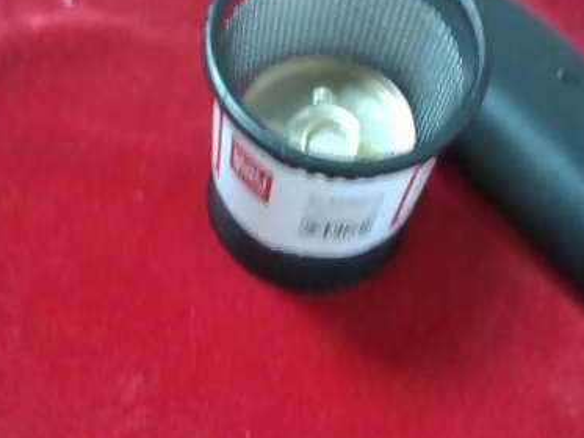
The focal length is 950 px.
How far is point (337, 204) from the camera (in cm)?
30.8
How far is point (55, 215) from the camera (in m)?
0.374
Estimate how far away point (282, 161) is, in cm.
28.9
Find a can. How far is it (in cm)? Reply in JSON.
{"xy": [338, 104], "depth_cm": 34.9}
